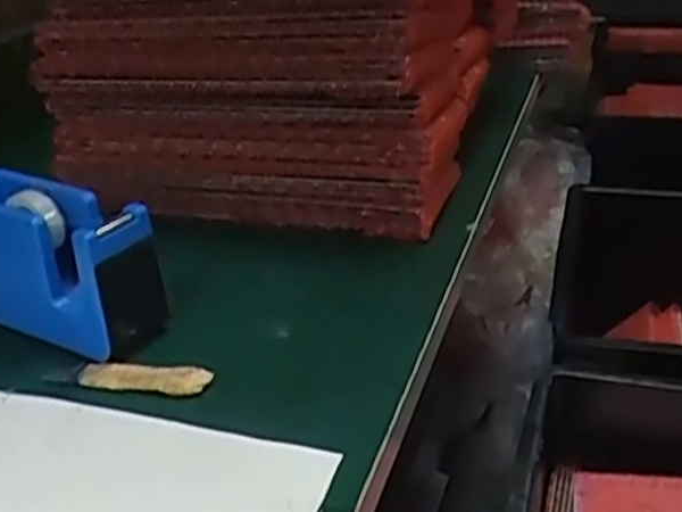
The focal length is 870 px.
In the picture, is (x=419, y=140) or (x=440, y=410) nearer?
(x=419, y=140)

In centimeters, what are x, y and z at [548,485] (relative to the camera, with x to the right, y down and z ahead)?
(20.8, 23.0, 86.6)

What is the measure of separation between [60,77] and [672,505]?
63.0 cm

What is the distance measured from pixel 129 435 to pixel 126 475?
0.097 feet

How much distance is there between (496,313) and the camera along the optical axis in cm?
148.0

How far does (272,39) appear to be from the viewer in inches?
22.62

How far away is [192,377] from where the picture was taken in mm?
451

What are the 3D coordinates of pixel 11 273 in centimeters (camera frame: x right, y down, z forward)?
(-18.5, 1.0, 49.4)

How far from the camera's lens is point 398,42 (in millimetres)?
540

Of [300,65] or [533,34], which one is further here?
[533,34]

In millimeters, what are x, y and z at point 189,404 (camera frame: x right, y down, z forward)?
(-76, 75, 439)

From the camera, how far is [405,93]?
55.2 cm

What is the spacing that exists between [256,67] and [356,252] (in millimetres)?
144

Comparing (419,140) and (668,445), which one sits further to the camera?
(668,445)

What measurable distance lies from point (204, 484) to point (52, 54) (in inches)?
15.35

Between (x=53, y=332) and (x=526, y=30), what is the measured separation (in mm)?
631

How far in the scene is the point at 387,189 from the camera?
584 mm

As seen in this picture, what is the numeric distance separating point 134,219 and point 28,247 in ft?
0.204

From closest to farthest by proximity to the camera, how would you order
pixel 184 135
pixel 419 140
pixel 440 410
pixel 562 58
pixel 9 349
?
pixel 9 349
pixel 419 140
pixel 184 135
pixel 562 58
pixel 440 410

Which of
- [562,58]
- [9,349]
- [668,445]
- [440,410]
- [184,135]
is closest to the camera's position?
[9,349]

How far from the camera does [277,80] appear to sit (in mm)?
589

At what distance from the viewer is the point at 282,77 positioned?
58.5 cm

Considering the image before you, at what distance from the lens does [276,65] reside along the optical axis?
58.1 centimetres
